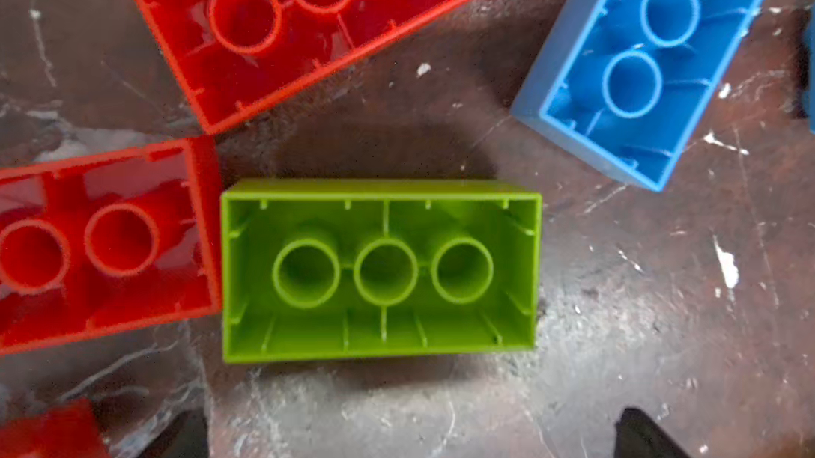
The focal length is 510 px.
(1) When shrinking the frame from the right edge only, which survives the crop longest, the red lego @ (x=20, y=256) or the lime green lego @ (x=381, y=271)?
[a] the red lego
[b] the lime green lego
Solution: [a] the red lego
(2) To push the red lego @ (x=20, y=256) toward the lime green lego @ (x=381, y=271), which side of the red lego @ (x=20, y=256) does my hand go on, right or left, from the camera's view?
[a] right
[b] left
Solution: [b] left
